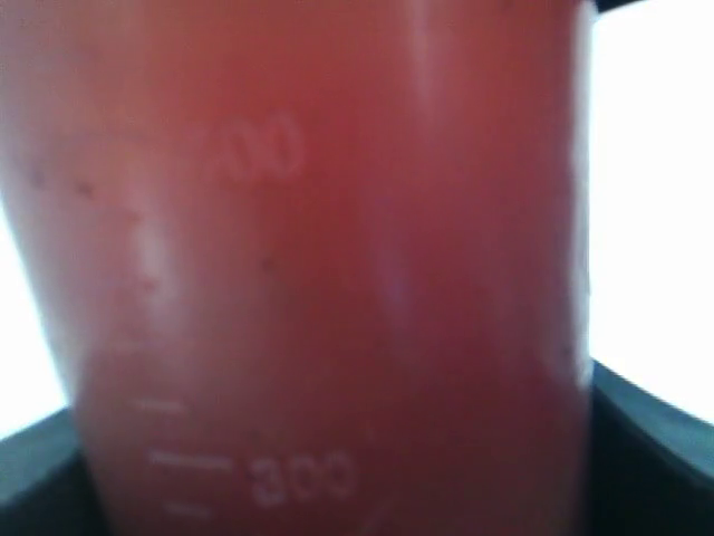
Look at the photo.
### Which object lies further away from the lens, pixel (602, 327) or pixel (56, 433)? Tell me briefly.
Pixel (602, 327) is further.

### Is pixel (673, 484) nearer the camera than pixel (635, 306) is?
yes

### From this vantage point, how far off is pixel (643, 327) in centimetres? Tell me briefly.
Its depth is about 30.0 cm.

